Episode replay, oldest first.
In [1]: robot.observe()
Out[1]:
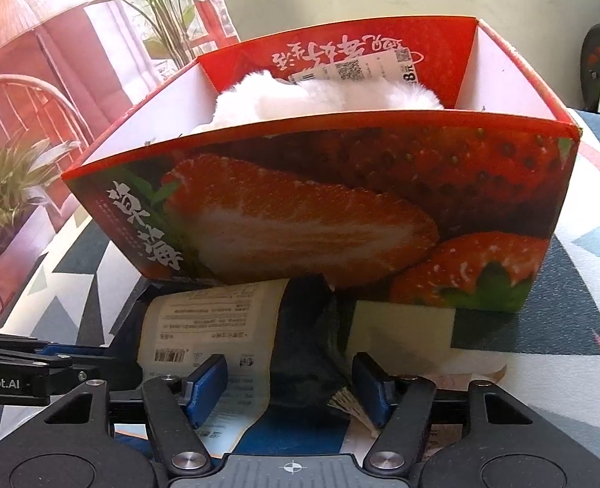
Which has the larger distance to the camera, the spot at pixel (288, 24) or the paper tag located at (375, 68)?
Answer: spot at pixel (288, 24)
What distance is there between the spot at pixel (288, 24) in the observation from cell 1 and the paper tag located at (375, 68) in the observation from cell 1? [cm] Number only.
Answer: 140
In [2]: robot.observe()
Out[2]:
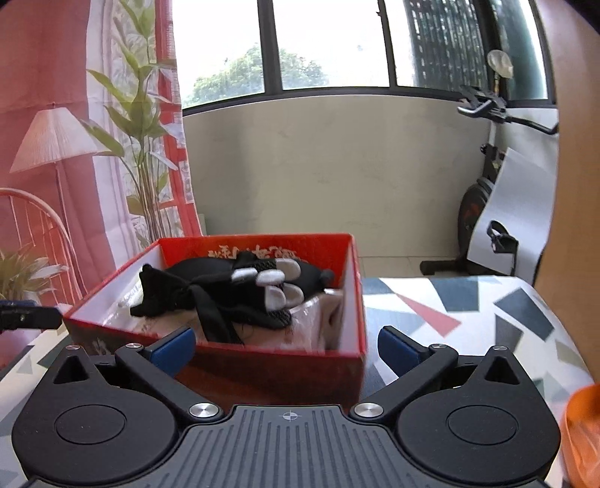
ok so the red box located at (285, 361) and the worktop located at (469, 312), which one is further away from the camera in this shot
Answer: worktop
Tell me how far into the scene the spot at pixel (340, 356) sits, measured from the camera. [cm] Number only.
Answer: 17
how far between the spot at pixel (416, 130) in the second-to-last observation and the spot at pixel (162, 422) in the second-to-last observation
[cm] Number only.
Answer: 12
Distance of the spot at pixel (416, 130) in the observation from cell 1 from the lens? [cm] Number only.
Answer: 12
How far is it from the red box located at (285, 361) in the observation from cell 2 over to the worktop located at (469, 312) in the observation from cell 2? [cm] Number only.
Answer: 36
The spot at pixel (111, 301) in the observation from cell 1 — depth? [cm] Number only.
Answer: 29
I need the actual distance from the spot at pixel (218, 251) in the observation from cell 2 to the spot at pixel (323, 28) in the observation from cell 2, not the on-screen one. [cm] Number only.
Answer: 172
